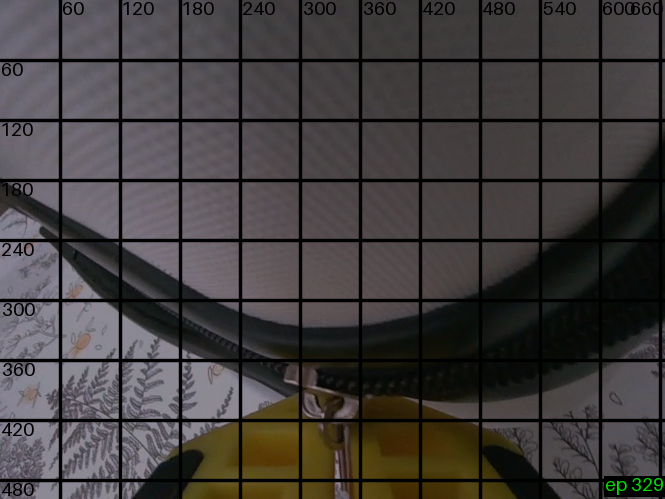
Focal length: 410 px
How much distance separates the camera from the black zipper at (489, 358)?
Approximately 6.4 centimeters
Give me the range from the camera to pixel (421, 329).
Approximately 6.2 centimeters
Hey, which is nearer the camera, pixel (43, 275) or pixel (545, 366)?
Pixel (545, 366)
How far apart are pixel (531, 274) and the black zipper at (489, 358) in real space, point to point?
Approximately 1.5 centimeters
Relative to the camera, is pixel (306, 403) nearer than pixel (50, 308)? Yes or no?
Yes
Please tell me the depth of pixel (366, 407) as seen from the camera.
Approximately 7.6 centimeters
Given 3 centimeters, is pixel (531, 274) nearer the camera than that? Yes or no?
No
